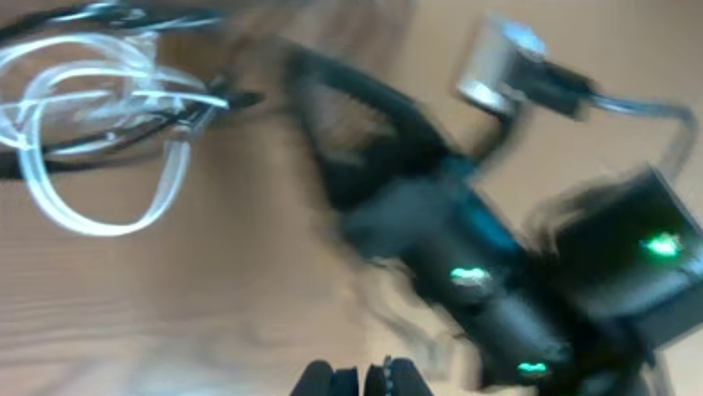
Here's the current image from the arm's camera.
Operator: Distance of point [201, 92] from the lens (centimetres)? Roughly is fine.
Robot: 55 cm
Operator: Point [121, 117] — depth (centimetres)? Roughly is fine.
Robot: 46 cm
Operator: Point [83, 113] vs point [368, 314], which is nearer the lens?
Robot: point [83, 113]
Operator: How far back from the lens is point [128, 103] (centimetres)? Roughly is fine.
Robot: 46 cm
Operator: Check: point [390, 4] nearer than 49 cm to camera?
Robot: no
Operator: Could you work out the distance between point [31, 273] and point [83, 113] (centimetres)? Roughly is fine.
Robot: 12 cm
